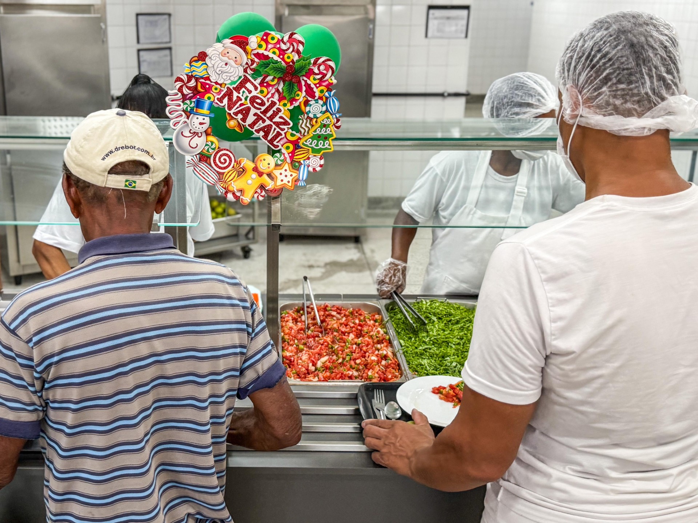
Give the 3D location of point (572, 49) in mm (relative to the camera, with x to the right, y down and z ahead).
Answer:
(428, -407, 1245)

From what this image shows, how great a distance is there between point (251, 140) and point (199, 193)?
0.86 ft

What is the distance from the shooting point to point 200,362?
1.27 meters

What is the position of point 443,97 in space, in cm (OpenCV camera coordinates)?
(95, -165, 651)

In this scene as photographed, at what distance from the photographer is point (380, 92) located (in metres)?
6.44

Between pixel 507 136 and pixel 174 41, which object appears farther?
pixel 174 41

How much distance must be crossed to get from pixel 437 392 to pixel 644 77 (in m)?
1.03

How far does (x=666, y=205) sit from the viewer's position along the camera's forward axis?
1.15 meters

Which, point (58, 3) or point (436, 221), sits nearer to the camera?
point (436, 221)

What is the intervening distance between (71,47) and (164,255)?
15.6 ft

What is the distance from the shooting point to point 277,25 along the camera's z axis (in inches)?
230

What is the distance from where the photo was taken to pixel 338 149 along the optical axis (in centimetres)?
188

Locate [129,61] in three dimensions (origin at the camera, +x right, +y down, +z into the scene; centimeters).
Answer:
(-191, -174, 566)

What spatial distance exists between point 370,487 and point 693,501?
73 cm

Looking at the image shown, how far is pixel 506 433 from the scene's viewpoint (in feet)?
3.95

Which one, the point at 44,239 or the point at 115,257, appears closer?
the point at 115,257

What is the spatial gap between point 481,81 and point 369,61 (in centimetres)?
626

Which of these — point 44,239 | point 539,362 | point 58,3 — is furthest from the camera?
point 58,3

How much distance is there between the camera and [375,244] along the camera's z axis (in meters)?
6.63

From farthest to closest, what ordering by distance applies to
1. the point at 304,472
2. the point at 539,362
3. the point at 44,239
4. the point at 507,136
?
the point at 44,239 > the point at 507,136 > the point at 304,472 > the point at 539,362

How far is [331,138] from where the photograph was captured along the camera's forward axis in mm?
1668

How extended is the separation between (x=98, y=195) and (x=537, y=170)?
1597mm

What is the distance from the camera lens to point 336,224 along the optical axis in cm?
190
